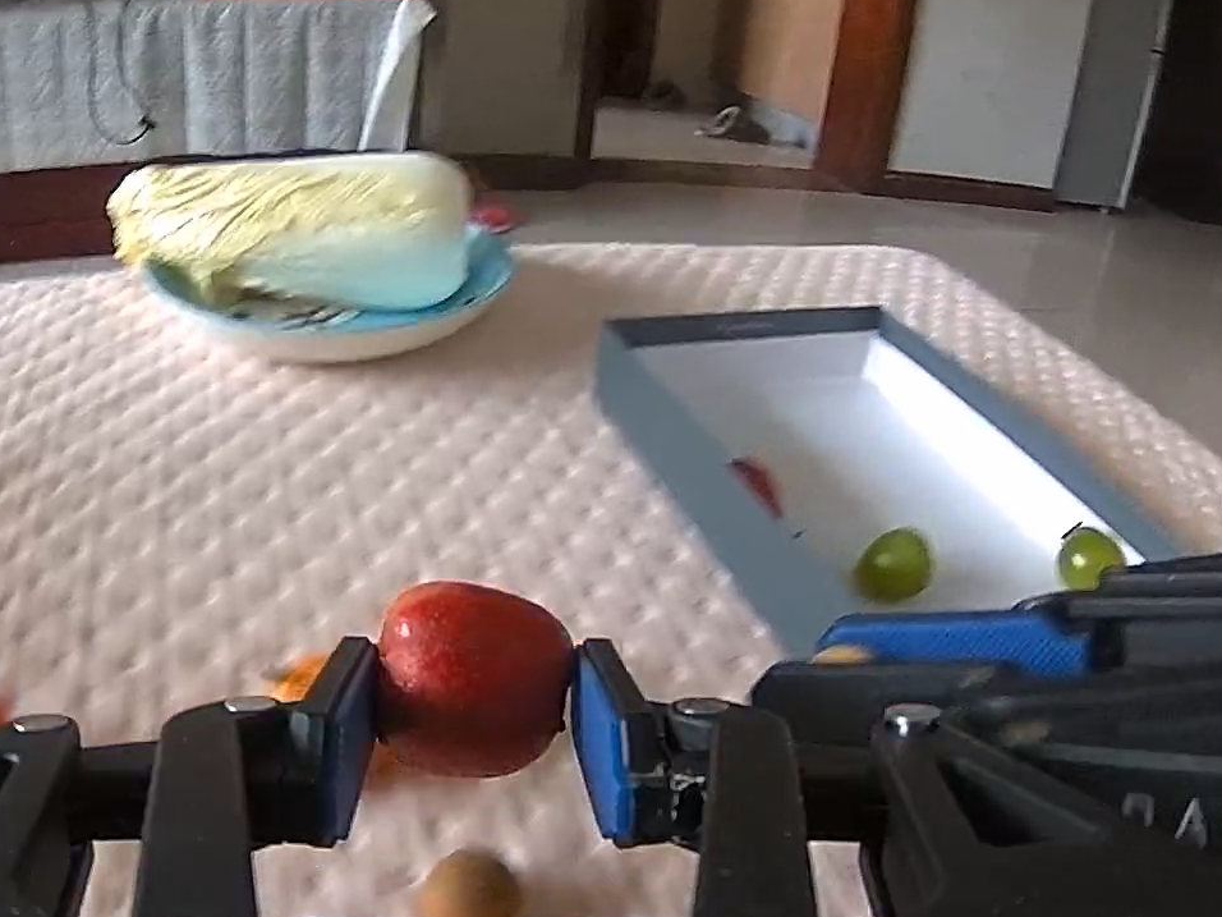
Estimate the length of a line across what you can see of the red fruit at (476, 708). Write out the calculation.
Physical size ~ 3.0 cm
Opposite edges: (476, 585), (476, 776)
Size in the image = 776 - 585 = 191 px
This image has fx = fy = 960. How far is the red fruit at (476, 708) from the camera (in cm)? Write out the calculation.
Depth = focal length * physical size / size in the image = 960 * 3.0 / 191 = 15.1 cm
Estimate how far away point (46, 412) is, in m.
0.416
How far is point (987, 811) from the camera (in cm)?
8.0
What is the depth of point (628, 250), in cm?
64.7
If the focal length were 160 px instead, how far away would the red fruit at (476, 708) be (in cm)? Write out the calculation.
Depth = focal length * physical size / size in the image = 160 * 3.0 / 191 = 2.5 cm
